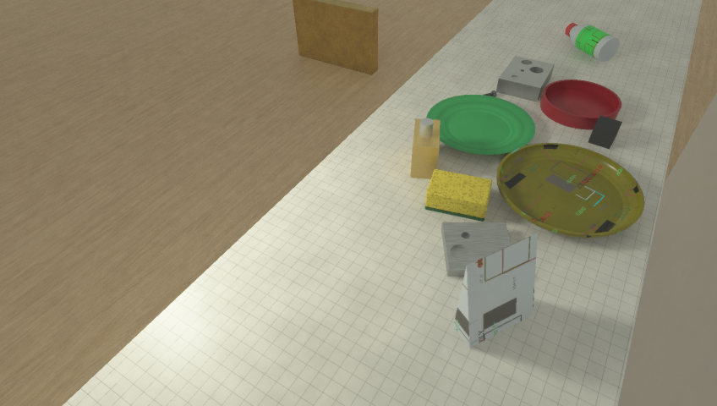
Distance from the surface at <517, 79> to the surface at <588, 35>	0.261 m
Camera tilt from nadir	46°
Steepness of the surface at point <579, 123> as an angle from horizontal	88°
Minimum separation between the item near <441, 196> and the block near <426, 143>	0.016 m
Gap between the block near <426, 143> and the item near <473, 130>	0.009 m
